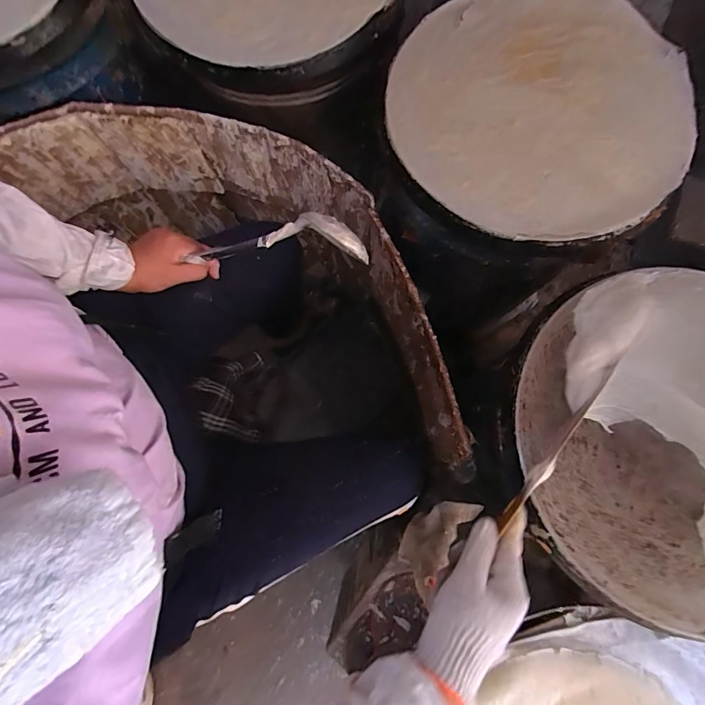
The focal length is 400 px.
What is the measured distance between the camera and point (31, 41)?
0.581 m

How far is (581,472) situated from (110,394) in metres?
0.455

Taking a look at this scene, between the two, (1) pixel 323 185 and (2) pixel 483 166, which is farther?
(1) pixel 323 185

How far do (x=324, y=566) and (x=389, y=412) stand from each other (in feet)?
1.350

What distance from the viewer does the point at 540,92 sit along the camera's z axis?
1.689 feet

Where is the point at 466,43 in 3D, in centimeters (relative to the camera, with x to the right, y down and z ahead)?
(16.2, -43.9, 53.9)

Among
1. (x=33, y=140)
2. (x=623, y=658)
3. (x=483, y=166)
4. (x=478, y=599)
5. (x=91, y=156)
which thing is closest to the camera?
(x=478, y=599)

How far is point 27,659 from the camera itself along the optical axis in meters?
0.166

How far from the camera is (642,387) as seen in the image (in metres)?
0.439

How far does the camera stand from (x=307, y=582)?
1039 millimetres

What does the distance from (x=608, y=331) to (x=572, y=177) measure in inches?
7.86

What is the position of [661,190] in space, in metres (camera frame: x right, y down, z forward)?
(0.381, -0.200, 0.470)

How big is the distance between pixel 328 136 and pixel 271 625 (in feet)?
3.608

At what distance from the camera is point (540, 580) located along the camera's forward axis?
0.989 metres

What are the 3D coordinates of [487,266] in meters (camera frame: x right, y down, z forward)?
(0.205, -0.131, 0.592)

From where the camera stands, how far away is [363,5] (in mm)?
580

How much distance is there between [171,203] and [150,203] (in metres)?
0.046

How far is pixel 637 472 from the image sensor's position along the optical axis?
42.6 cm

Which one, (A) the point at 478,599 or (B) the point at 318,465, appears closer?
(A) the point at 478,599

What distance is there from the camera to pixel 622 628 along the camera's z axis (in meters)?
0.545

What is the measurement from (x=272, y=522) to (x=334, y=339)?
700 millimetres

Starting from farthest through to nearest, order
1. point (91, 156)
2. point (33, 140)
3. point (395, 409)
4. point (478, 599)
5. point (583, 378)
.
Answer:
point (395, 409)
point (91, 156)
point (33, 140)
point (583, 378)
point (478, 599)

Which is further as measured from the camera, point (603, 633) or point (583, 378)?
point (603, 633)
